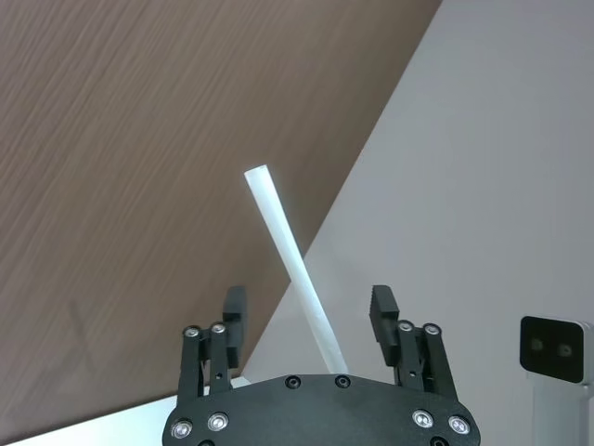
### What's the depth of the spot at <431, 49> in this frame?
about 733 mm

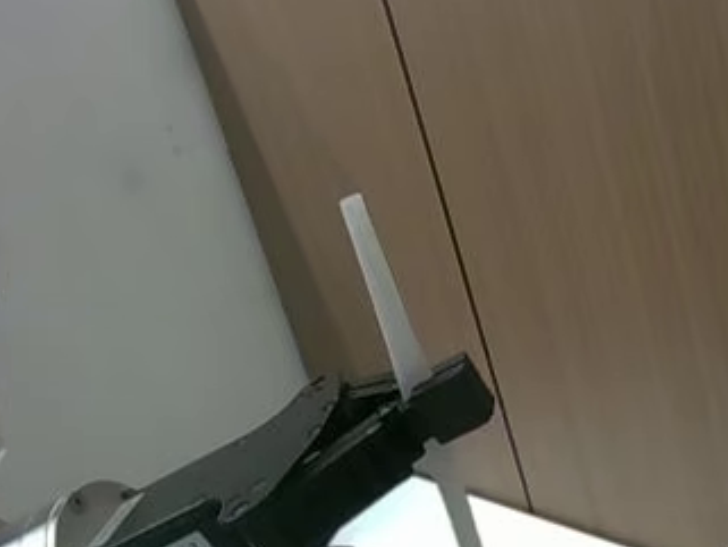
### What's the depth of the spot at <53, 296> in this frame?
about 919 mm

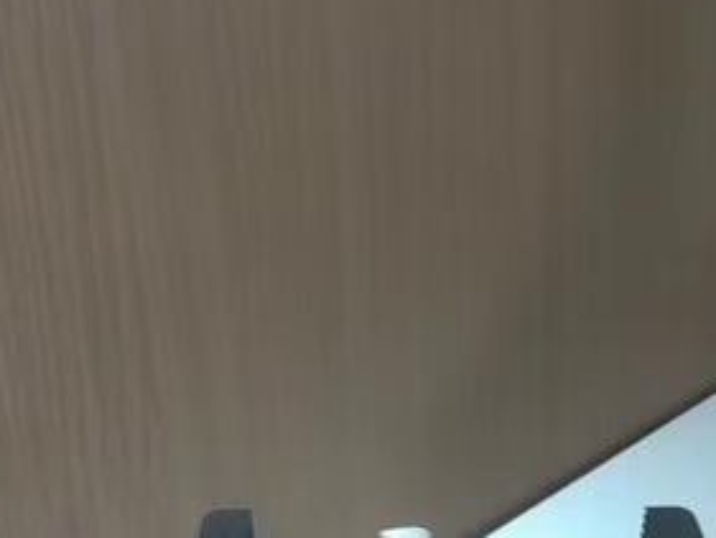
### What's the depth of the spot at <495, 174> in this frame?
about 537 mm

